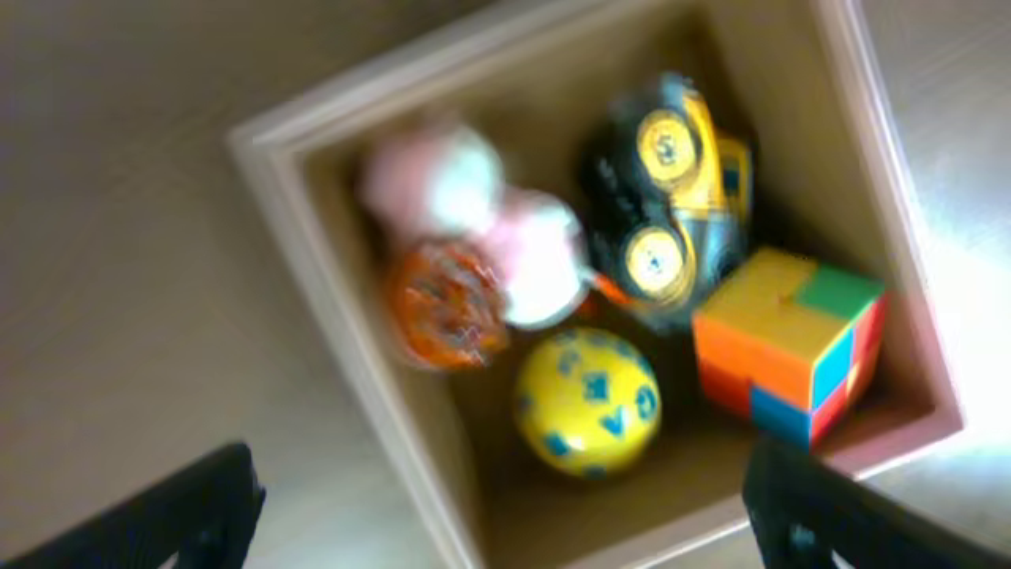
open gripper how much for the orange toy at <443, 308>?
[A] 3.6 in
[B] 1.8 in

B

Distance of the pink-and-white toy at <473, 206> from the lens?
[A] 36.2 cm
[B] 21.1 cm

B

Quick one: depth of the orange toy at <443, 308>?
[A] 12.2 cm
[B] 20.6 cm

B

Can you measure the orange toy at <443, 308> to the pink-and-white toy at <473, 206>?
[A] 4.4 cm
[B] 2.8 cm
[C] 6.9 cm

A

